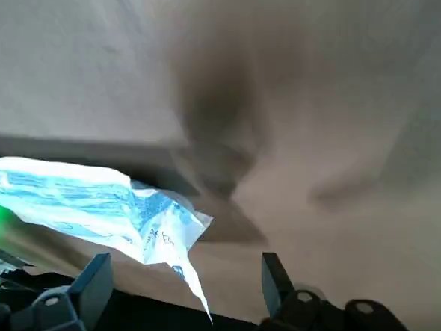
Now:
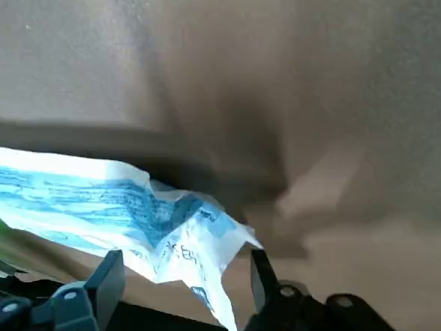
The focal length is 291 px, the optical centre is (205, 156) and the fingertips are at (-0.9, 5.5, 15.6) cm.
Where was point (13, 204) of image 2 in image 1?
[31, 200]
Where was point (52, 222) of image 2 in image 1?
[61, 215]
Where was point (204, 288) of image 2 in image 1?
[181, 265]
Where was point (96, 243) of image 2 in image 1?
[94, 231]
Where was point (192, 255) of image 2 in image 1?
[170, 239]
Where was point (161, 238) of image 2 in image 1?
[142, 225]
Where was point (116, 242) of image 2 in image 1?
[110, 229]
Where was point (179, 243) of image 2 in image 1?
[160, 230]
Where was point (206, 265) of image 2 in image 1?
[179, 247]
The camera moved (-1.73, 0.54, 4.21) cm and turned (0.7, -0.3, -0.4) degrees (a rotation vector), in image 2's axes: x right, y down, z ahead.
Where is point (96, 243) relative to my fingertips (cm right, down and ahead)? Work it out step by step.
Match in image 1: (94, 231)
Lens distortion: small
With the camera's turn undone = (94, 231) rotated by (-0.7, 0.3, 0.4) degrees = (95, 234)
Disparity in y = 234 - 243 = -9 px, too small to triangulate
Depth by eye: about 17.4 cm
Right of the camera = (x - centre x) * depth / focal length = (96 - 205) * 17.4 / 291 = -6.5 cm
Down from the camera = (y - centre y) * depth / focal length = (243 - 156) * 17.4 / 291 = 5.2 cm
Offset = (right, down, depth) - fingertips = (-6.5, 5.2, 17.4) - (-0.9, 5.5, 15.6) = (-5.6, -0.3, 1.8) cm
If I closed now, would that point be between the fingertips? no
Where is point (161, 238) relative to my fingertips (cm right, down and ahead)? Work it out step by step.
Match in image 1: (142, 225)
Lens distortion: small
With the camera's turn undone = (142, 225) rotated by (-0.7, 0.3, 0.4) degrees = (143, 228)
Disparity in x = 143 - 161 = -18 px
Pixels from centre = 143 - 205 = -62 px
Depth = (focal length * move right - pixels from centre * move ahead) / disparity = (291 * (-1.73) - (-62) * 4.21) / (-18) = (-503.43 - (-261.02)) / (-18) = -242.41 / (-18) = 13.5 cm
Right of the camera = (x - centre x) * depth / focal length = (161 - 205) * 13.5 / 291 = -2.0 cm
Down from the camera = (y - centre y) * depth / focal length = (238 - 156) * 13.5 / 291 = 3.8 cm
Offset = (right, down, depth) - fingertips = (-2.0, 3.8, 13.5) - (-0.9, 5.5, 15.6) = (-1.1, -1.7, -2.1) cm
If I closed now, would that point be between the fingertips? no
